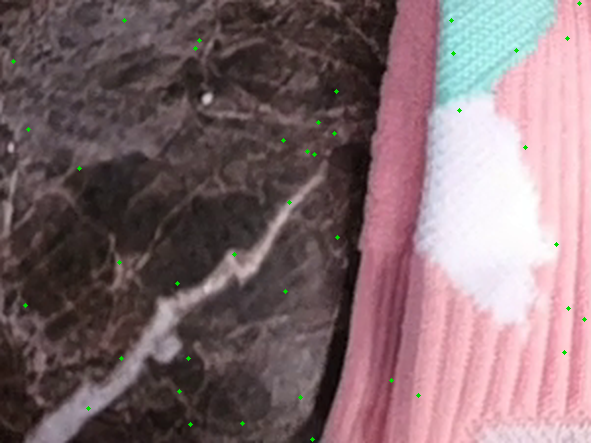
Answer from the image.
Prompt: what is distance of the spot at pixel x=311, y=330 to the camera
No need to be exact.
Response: It's 0.11 meters away.

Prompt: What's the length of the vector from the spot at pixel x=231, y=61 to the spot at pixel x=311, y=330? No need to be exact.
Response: It comes to 0.05 meters.

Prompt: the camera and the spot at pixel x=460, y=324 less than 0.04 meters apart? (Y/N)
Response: N

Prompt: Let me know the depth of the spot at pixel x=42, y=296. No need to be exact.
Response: It's about 0.10 meters away.

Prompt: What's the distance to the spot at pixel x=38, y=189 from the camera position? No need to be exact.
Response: That's 0.10 meters.

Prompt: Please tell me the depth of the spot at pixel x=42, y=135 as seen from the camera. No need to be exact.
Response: That's 0.10 meters.

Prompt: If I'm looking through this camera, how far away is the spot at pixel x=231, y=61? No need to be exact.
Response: Around 0.11 meters.

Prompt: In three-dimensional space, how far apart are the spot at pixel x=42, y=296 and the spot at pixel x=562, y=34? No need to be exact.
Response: It comes to 0.10 meters.

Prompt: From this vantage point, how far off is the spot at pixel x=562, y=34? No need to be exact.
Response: The depth is 0.11 meters.

